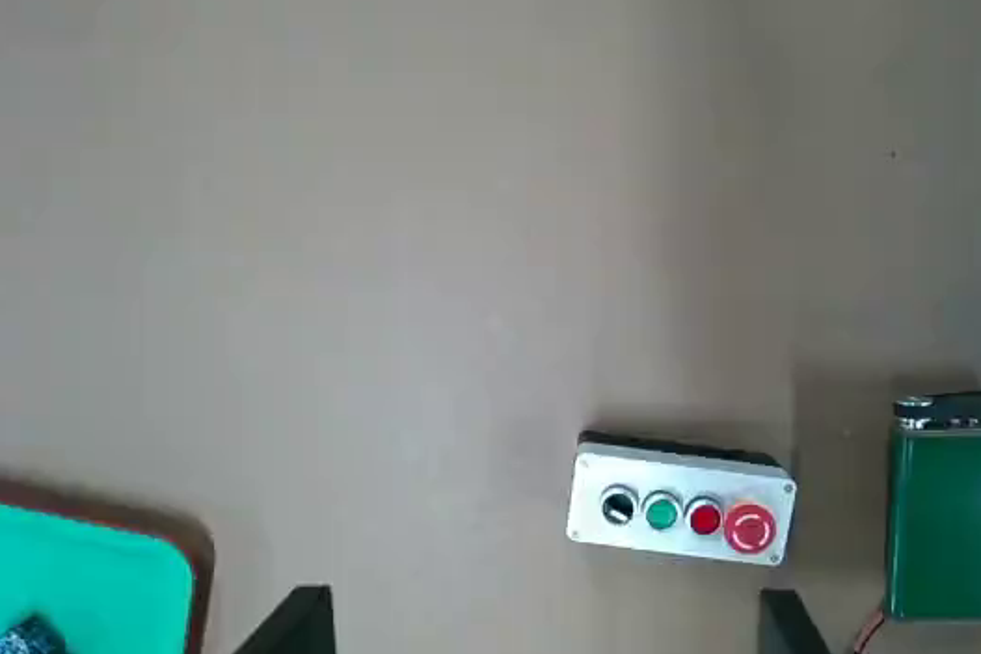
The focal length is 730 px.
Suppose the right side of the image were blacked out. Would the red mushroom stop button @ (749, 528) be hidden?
Yes
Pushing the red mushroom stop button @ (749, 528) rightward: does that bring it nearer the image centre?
No
